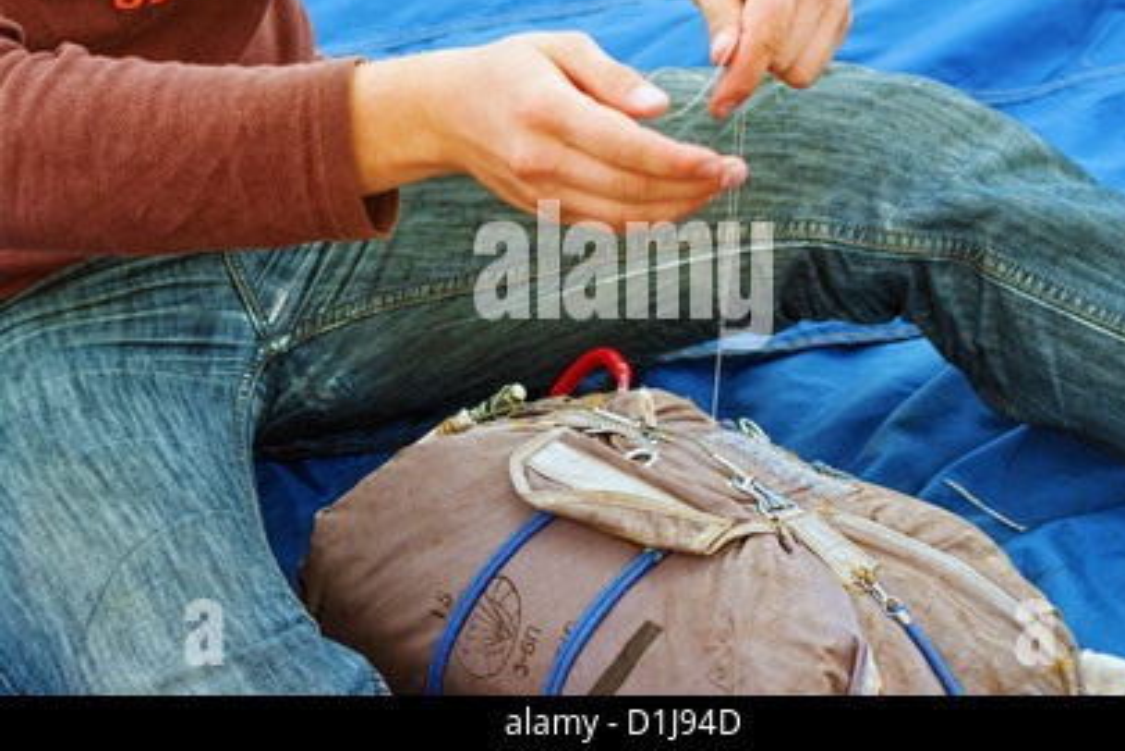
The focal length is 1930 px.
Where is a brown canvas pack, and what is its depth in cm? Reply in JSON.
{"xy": [666, 566], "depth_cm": 94.8}
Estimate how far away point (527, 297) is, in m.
1.149
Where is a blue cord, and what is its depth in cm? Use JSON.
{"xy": [475, 597], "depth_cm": 96.6}
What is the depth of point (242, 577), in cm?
97.3
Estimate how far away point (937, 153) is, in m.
1.134
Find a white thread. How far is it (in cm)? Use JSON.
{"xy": [730, 214], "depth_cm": 114.5}
